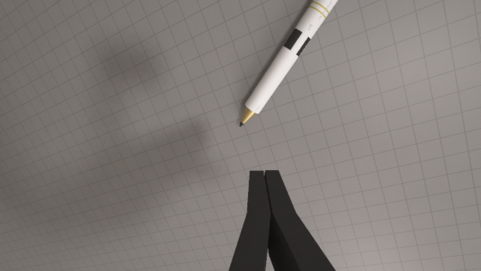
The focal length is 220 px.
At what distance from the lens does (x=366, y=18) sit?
16.1 centimetres

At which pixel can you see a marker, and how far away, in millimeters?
[287, 56], 166 millimeters

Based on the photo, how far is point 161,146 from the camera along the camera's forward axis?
229mm

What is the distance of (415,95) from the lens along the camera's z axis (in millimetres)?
168

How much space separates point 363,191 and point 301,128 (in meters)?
0.078

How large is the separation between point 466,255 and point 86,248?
1.376 feet

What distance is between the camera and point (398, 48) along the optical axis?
6.37 inches

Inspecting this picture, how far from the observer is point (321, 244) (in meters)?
0.222

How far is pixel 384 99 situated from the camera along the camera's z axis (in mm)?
173

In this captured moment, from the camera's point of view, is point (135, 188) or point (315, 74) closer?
point (315, 74)

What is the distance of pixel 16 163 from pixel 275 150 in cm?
32.5

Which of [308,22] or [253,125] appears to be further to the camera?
[253,125]

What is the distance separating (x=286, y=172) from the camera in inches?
8.19

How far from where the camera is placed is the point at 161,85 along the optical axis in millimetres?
210

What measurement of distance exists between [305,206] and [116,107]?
21.1cm

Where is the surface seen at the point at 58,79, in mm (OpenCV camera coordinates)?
(-189, -58, 233)

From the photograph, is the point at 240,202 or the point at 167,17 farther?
the point at 240,202

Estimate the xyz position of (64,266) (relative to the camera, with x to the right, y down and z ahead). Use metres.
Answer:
(-0.254, 0.188, 0.324)
